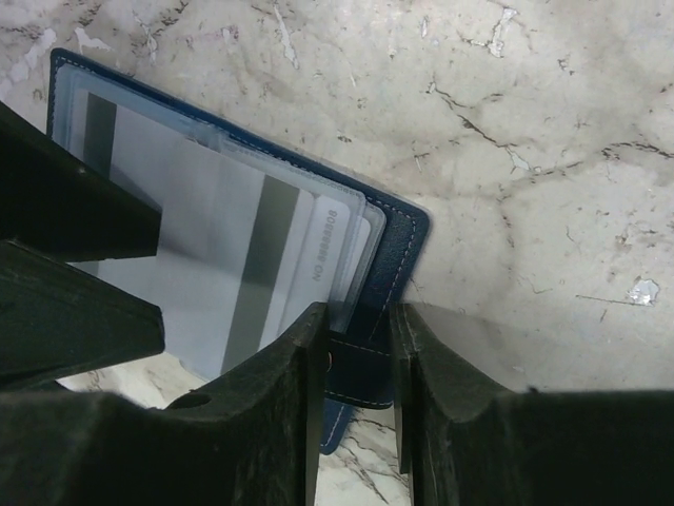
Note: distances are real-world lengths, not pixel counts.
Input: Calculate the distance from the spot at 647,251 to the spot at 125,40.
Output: 18.7 centimetres
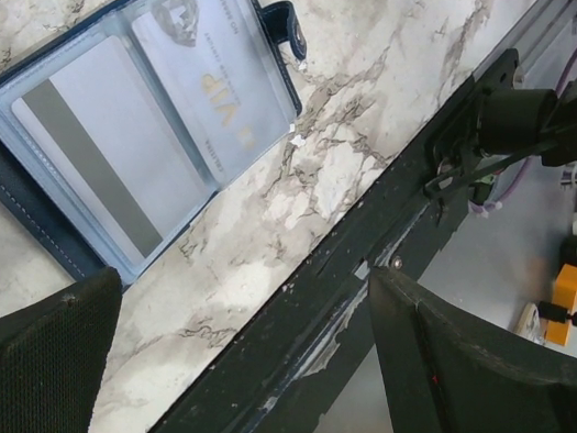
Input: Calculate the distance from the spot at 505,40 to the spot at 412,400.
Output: 50.1 centimetres
